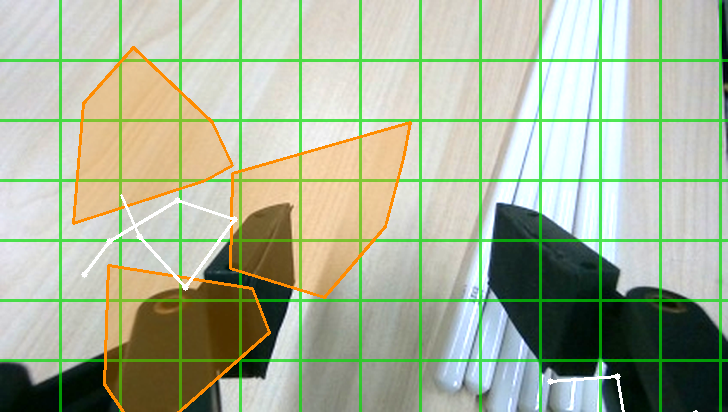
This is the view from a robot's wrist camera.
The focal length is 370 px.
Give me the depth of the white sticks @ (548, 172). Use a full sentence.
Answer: The depth of the white sticks @ (548, 172) is 0.145 m.
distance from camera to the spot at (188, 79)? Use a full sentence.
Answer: The z-distance from the camera to the spot at (188, 79) is 0.165 m.
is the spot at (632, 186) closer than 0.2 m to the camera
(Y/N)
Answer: Y
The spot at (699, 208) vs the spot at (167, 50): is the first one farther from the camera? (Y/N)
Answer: N
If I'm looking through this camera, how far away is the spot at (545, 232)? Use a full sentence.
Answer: The distance between the lens and the spot at (545, 232) is 0.078 m.
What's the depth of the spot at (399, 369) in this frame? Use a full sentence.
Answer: The spot at (399, 369) appears at a camera distance of 0.119 m.
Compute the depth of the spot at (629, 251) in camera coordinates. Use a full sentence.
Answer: The spot at (629, 251) appears at a camera distance of 0.135 m.
